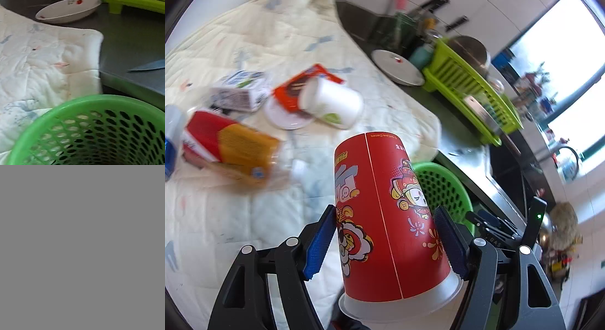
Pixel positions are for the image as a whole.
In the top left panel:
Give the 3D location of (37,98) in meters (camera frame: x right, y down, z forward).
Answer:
(-0.071, 0.022, 0.259)

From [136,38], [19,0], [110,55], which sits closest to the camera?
[110,55]

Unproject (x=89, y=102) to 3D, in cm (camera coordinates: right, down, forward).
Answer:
(1.1, 3.1, 26.3)

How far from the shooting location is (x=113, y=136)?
302 mm

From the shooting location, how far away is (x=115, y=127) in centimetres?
28.5

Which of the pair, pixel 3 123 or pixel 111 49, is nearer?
pixel 3 123

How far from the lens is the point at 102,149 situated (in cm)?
33.8

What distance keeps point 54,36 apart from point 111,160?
12.24 inches

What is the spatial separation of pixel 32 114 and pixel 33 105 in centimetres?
1.3

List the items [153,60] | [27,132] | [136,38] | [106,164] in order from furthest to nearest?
[106,164] > [136,38] > [153,60] > [27,132]

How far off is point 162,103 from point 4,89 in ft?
0.804

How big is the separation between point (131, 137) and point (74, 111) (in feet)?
0.366

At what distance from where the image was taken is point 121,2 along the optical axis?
0.388 m

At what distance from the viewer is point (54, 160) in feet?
0.959

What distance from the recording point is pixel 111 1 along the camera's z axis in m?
0.408

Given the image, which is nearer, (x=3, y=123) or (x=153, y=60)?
(x=3, y=123)

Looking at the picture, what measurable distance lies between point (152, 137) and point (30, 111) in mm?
197

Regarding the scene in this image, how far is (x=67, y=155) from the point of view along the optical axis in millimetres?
311

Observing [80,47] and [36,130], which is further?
[80,47]

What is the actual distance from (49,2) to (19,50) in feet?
1.247

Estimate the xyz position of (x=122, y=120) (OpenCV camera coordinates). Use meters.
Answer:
(0.065, 0.061, 0.268)

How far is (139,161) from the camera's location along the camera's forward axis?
30.9 cm

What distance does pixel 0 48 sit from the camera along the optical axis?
1.296 ft
